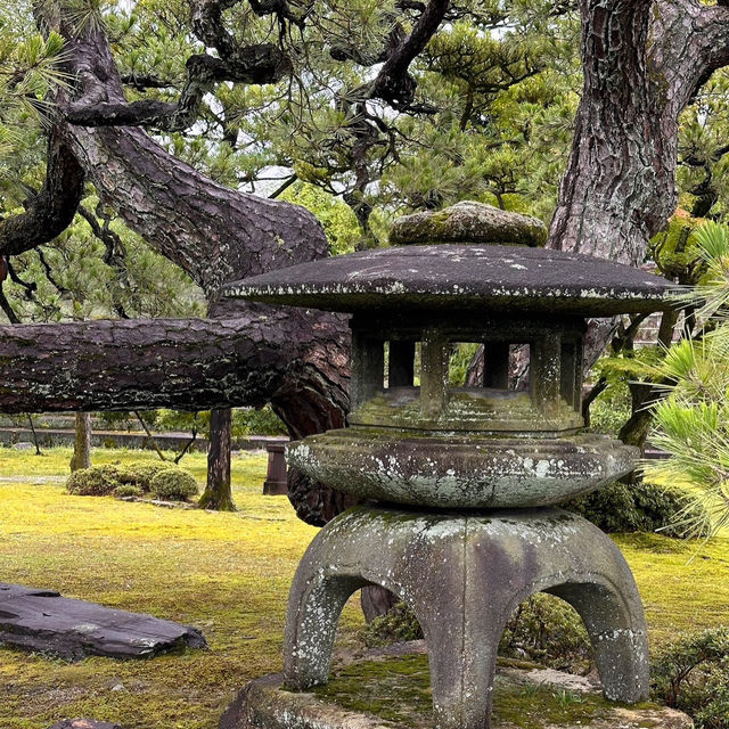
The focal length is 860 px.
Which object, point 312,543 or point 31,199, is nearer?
point 312,543

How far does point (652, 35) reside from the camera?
5.16 meters

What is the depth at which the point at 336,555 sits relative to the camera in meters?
3.80

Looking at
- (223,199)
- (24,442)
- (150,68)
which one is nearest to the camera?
(223,199)

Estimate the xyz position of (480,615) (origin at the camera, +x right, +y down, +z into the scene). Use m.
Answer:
(0.46, 0.99, 3.39)

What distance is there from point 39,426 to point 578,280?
22737 mm

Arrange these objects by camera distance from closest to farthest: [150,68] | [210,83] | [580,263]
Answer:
[580,263]
[210,83]
[150,68]

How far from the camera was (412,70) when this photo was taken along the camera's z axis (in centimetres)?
984

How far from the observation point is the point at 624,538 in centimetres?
1045

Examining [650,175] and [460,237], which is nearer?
[460,237]

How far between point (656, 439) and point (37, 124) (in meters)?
4.74

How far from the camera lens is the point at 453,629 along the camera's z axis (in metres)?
3.39

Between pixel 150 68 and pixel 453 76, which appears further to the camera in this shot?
pixel 453 76

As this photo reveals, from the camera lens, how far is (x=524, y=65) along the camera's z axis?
10258mm

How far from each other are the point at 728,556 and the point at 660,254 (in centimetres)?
376

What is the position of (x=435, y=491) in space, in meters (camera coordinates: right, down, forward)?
(0.29, 0.52, 3.52)

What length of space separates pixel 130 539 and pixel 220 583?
8.68 feet

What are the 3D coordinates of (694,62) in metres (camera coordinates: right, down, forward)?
(2.00, -1.83, 5.21)

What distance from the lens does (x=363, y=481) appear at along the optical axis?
368cm

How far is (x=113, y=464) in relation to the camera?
1483cm

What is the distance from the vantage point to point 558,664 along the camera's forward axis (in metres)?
5.07

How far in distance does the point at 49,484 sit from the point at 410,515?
1276 cm

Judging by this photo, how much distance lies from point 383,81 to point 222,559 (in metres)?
5.55
